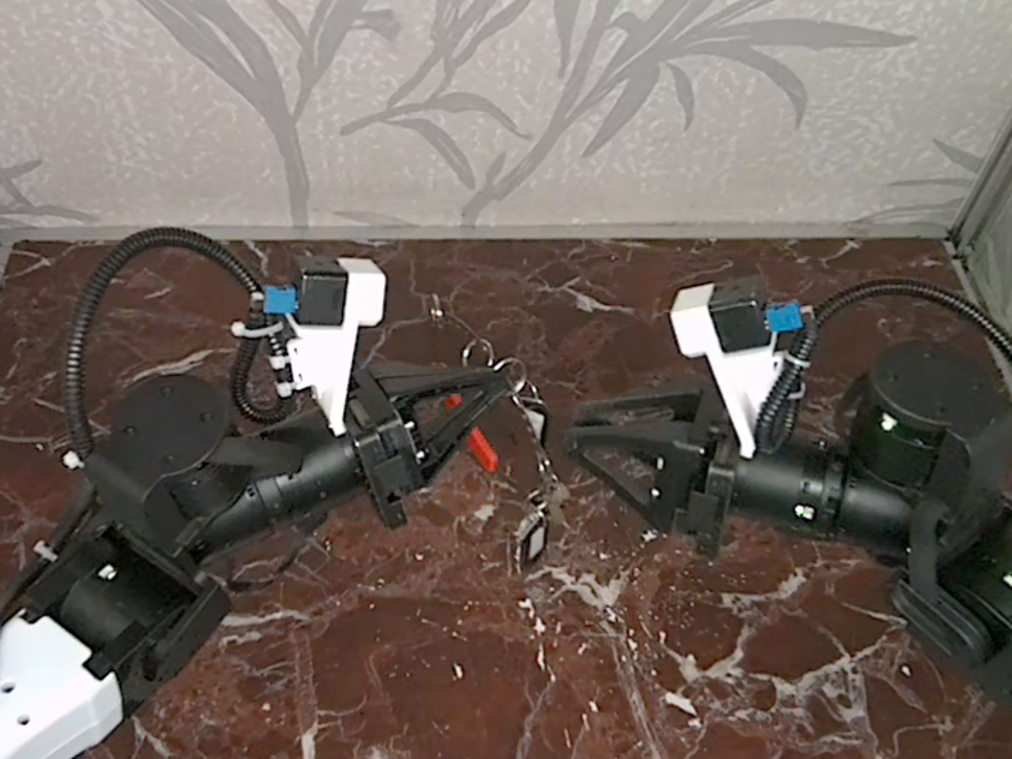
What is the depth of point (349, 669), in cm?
90.7
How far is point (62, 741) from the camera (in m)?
0.501
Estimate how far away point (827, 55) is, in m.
1.113
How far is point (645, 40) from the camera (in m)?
1.095
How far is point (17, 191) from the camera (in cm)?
123.4
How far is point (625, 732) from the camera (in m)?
0.870
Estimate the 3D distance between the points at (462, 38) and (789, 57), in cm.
35.1
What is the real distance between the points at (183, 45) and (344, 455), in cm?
66.7
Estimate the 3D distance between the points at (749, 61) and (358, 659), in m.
0.733
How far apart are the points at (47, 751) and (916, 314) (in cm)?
102.1
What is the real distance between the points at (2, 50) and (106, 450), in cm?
74.1
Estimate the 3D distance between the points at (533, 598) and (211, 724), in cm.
30.1
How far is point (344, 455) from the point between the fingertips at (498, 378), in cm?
10.7
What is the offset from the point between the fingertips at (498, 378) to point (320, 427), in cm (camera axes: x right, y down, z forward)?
-10.2, 2.5, -4.2
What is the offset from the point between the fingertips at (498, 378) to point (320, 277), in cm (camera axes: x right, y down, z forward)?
-9.9, -5.6, -6.9
